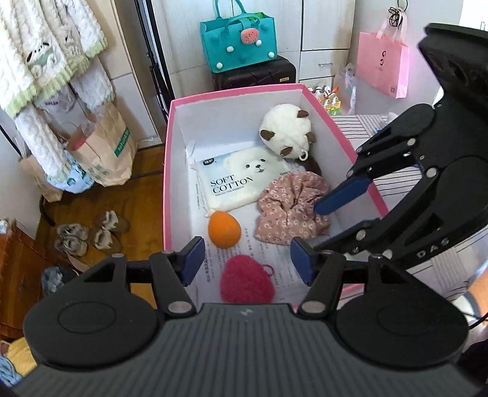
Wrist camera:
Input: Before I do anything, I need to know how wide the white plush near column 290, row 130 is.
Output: roughly 3.1 in
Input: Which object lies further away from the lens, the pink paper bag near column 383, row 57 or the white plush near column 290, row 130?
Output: That would be the pink paper bag.
